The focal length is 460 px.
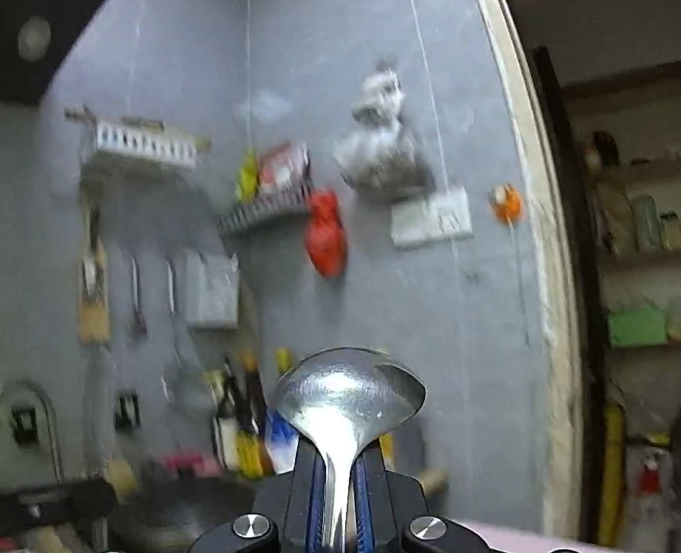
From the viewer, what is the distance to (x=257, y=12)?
1313mm

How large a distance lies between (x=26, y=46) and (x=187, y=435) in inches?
35.58

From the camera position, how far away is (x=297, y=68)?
1.168 meters

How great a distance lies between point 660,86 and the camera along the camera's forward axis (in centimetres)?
159.5

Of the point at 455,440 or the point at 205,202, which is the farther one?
the point at 205,202

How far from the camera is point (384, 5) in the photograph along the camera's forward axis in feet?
3.257

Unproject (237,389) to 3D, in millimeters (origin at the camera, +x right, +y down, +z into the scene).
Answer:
(-229, 249, 973)

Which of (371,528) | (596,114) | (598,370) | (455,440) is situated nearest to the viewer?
(371,528)

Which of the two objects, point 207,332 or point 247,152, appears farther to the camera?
point 247,152

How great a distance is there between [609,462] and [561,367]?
1.070 metres

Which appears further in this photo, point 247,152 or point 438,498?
point 247,152

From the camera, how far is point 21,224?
2.493 feet

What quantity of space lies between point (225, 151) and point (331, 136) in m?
0.327

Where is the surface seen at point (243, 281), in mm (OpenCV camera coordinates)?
(-252, 11, 1173)

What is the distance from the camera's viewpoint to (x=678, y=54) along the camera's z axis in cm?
144.4

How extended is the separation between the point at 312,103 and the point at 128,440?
92.2cm

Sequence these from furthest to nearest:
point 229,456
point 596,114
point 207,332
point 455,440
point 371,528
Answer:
point 596,114, point 207,332, point 229,456, point 455,440, point 371,528

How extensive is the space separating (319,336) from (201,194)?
0.475 metres

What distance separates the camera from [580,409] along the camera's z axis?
72.7cm

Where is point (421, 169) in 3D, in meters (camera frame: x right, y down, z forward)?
(0.159, -0.212, 0.872)

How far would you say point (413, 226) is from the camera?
91.3cm

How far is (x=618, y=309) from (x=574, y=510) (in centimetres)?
136.1

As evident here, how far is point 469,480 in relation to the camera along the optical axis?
2.631 feet
